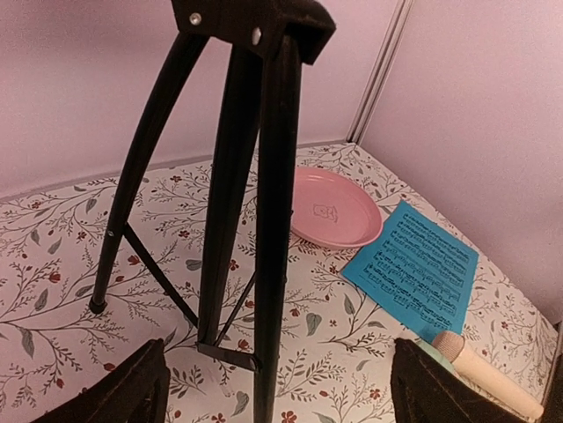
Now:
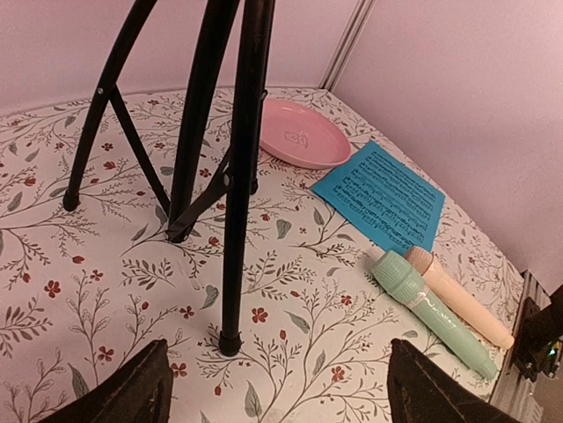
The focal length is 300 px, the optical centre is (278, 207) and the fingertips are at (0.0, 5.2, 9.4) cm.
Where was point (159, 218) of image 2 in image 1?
[187, 322]
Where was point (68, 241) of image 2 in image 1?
[97, 347]
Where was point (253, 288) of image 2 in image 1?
[283, 391]
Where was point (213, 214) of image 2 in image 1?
[242, 314]
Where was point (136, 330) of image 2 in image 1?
out of view
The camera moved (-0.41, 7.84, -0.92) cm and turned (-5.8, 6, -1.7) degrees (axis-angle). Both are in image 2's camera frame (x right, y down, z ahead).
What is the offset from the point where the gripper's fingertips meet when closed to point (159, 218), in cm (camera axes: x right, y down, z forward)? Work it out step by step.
Same point in image 1: (187, 322)
Lens distortion: too large to triangulate
Estimated depth ≈ 30.9 cm
Right of the camera ≈ -13.0 cm
Down from the camera ≈ 1.3 cm
Offset = (right, down, depth) − fingertips = (-13.0, 1.3, 30.9) − (0.0, 5.2, 9.4) = (-13.0, -3.9, 21.5) cm
Between the fingers? no
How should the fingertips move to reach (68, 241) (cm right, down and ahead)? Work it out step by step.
Same point in image 1: (97, 347)
Lens distortion: too large to triangulate
Estimated depth ≈ 24.7 cm
Right of the camera ≈ -21.0 cm
Down from the camera ≈ 3.4 cm
Offset = (right, down, depth) − fingertips = (-21.0, 3.4, 24.7) − (0.0, 5.2, 9.4) = (-21.0, -1.8, 15.3) cm
Between the fingers? no
